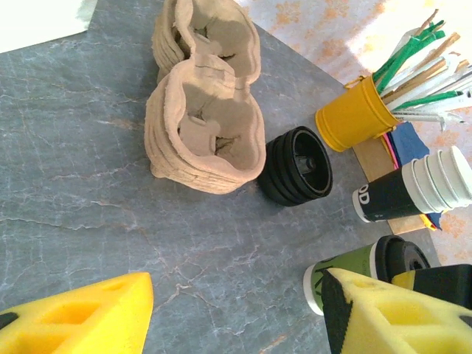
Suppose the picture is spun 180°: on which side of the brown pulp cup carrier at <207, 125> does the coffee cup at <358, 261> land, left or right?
left

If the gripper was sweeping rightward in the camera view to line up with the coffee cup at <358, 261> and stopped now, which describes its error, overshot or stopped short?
stopped short

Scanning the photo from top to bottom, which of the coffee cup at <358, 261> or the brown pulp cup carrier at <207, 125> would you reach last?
the coffee cup

